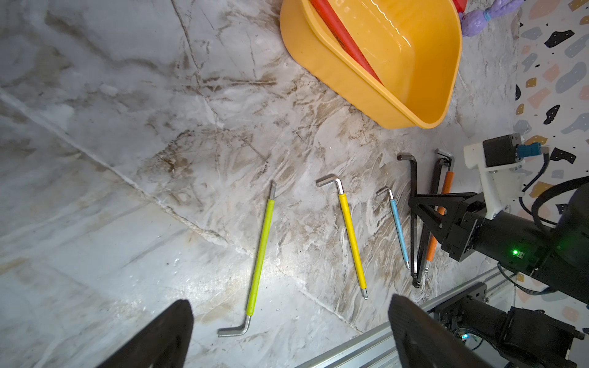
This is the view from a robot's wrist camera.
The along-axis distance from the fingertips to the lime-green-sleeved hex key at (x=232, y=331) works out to 2.9 in.
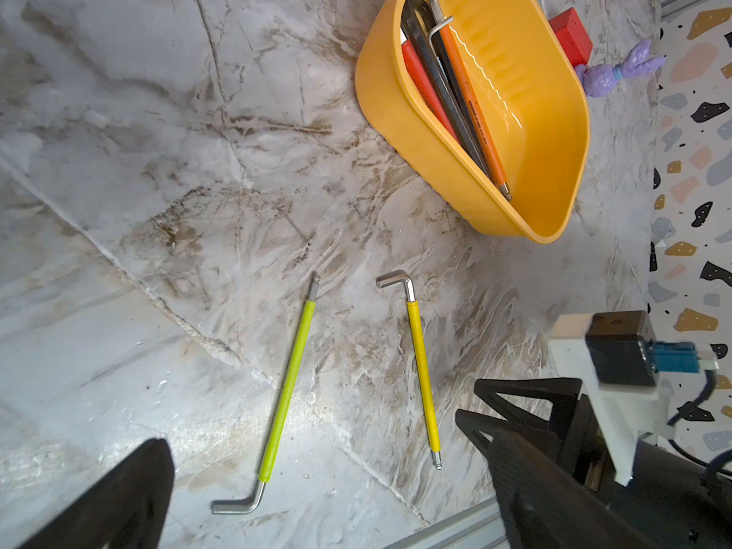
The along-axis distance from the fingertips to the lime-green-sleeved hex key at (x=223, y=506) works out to 2.7 in.
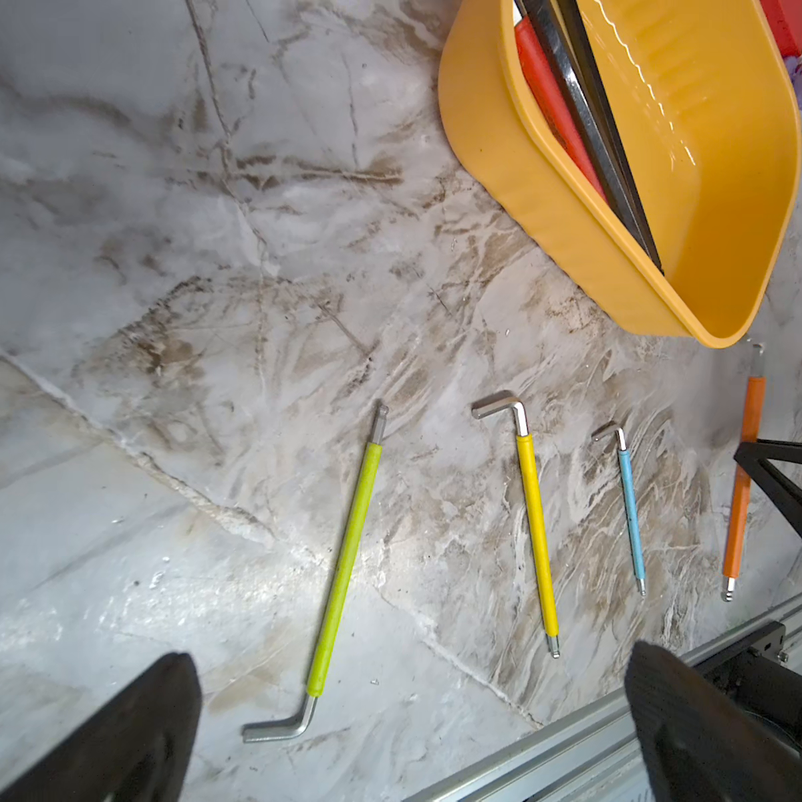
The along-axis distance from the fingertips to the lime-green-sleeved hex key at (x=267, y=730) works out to 2.7 in.
